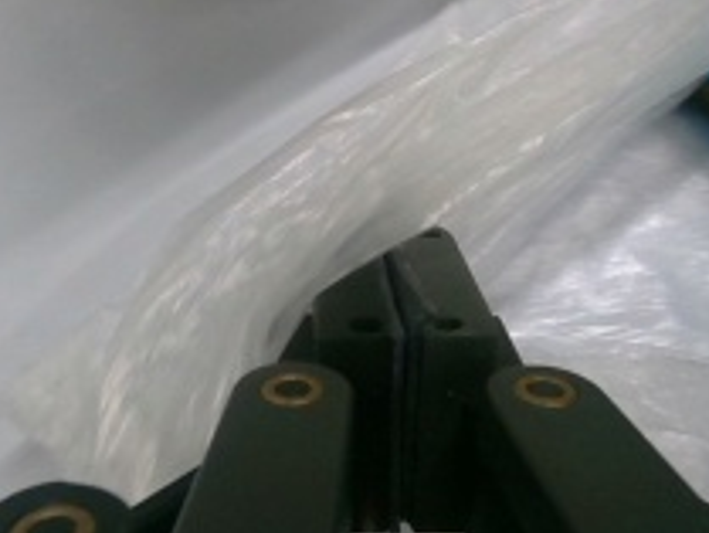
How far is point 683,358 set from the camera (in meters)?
0.108

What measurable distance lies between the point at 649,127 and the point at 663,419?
4.9cm

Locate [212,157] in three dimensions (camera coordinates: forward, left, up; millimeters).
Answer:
(123, 24, 18)

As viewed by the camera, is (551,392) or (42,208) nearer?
(551,392)

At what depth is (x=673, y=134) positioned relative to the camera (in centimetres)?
12.4

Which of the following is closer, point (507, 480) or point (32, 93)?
point (507, 480)

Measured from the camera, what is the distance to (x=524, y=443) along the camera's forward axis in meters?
0.067

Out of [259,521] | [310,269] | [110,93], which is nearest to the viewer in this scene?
[259,521]

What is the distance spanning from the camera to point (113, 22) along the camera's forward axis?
129mm

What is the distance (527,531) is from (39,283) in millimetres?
81

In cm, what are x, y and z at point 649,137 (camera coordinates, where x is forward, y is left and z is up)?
(12.4, -4.8, 2.1)

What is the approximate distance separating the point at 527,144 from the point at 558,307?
0.026m

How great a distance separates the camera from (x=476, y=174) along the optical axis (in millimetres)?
115

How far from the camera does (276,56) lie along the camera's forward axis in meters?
0.131

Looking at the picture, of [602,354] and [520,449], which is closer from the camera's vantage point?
[520,449]

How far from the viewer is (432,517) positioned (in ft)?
0.275

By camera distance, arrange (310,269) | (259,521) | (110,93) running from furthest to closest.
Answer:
(110,93), (310,269), (259,521)

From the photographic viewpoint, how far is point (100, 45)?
0.127 meters

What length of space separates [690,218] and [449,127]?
0.132 feet

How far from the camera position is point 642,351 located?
108mm

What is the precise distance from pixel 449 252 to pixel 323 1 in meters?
0.063

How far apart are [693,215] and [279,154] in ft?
0.215

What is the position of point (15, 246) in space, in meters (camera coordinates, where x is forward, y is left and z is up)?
(0.112, 0.053, 0.003)
